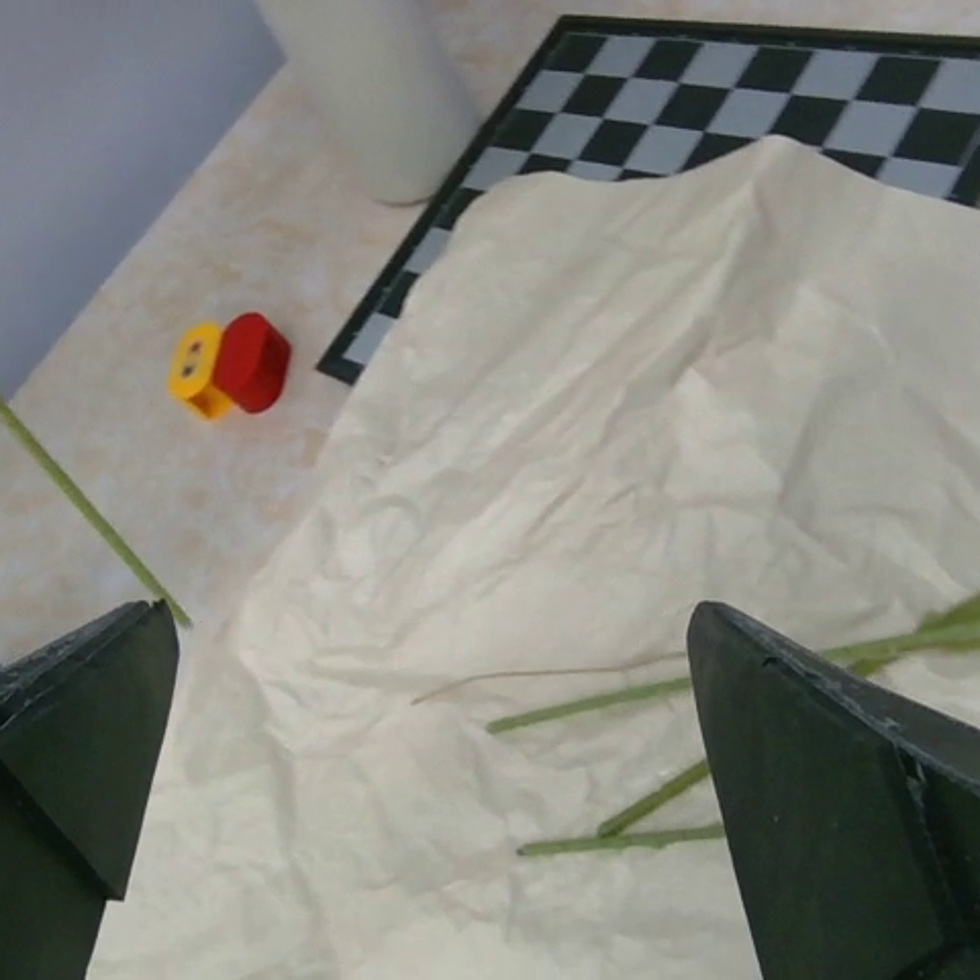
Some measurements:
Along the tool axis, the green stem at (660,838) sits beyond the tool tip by 5.1cm.
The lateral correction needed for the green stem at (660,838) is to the right.
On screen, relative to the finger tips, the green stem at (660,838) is lower.
